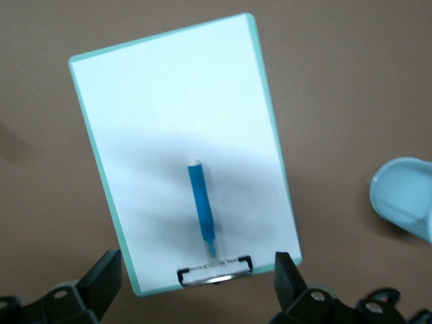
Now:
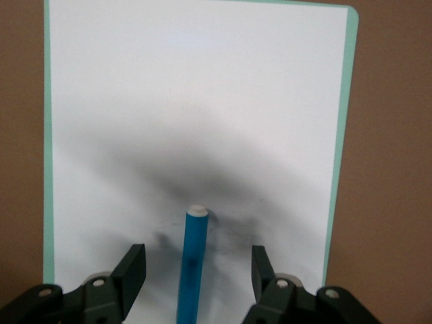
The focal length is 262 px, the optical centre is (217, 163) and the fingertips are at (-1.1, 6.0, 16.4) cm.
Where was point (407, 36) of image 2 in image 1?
[287, 17]
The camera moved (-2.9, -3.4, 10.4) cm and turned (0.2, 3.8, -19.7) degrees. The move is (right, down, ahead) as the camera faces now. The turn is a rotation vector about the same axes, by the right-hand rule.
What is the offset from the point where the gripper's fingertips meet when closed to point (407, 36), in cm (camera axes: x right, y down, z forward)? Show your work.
In image 1: (287, 17)
Lens distortion: small
Corrected for the turn = (287, 17) rotated by (-0.2, -3.8, 19.7) degrees = (313, 50)
Disparity in x = 313 − 407 = -94 px
Pixels from centre = 313 − 217 = 96 px
Depth = (focal length × move right − pixels from centre × move ahead) / disparity = (262 × (-2.9) − 96 × 10.4) / (-94) = (-759.8 − 998.4) / (-94) = -1758.2 / (-94) = 18.7 cm
Right of the camera = (x − centre x) × depth / focal length = (407 − 217) × 18.7 / 262 = 13.6 cm
Down from the camera = (y − centre y) × depth / focal length = (36 − 163) × 18.7 / 262 = -9.1 cm
Offset = (right, down, depth) − fingertips = (13.6, -9.1, 18.7) − (-1.1, 6.0, 16.4) = (14.7, -15.1, 2.3) cm
Would the fingertips close on that exact spot? no
